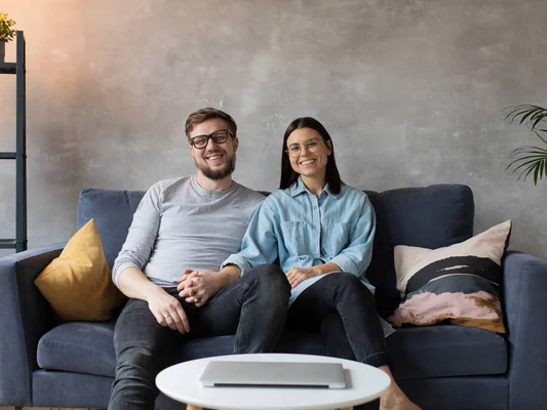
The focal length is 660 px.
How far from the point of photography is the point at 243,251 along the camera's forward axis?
94.3 inches

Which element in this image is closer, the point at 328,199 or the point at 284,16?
the point at 328,199

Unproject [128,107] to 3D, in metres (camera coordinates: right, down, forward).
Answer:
(-0.67, -0.45, 3.03)

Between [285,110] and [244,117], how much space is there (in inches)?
7.6

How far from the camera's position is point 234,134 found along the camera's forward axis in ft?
8.27

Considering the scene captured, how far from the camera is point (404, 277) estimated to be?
248 cm

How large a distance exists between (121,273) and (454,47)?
181cm

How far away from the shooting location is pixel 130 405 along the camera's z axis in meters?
1.65

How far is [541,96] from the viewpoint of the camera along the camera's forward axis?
300 cm

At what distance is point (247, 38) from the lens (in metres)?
3.02

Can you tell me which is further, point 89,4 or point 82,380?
point 89,4

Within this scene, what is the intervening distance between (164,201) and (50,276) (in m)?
0.50

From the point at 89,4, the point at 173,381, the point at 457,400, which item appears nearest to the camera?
the point at 173,381

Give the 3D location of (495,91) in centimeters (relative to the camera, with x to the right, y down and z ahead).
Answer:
(101, -52, 301)

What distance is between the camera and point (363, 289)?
6.54 ft

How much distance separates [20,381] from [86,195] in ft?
2.76

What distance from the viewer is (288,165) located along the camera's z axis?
8.55 ft

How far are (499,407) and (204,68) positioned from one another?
188 cm

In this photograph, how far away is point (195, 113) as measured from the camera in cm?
248

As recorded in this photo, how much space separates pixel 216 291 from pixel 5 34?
4.86 ft

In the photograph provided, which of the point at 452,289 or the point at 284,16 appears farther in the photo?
the point at 284,16

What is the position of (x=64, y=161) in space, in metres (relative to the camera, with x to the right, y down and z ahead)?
(-0.97, -0.20, 3.02)

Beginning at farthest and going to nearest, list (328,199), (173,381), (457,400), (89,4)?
1. (89,4)
2. (328,199)
3. (457,400)
4. (173,381)
